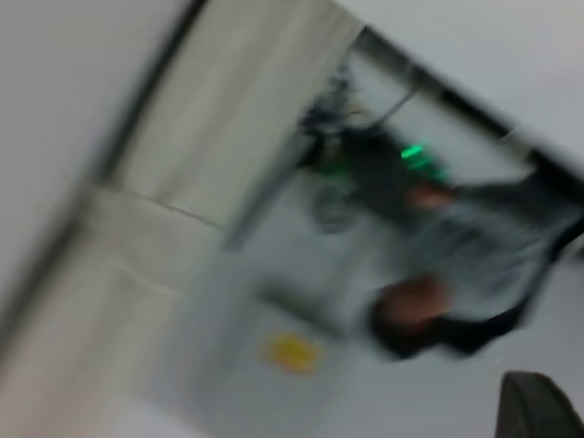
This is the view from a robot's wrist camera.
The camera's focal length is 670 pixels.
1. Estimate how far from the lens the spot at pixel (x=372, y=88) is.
135.1 centimeters from the camera.
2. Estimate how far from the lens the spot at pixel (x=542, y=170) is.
127.1 centimeters from the camera.
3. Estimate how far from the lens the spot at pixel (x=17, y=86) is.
54.2 centimeters from the camera.
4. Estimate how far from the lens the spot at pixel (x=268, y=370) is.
287.0 centimeters from the camera.
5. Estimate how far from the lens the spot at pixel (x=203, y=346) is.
289.7 centimeters from the camera.
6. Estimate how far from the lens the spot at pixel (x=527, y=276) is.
177.2 centimeters from the camera.
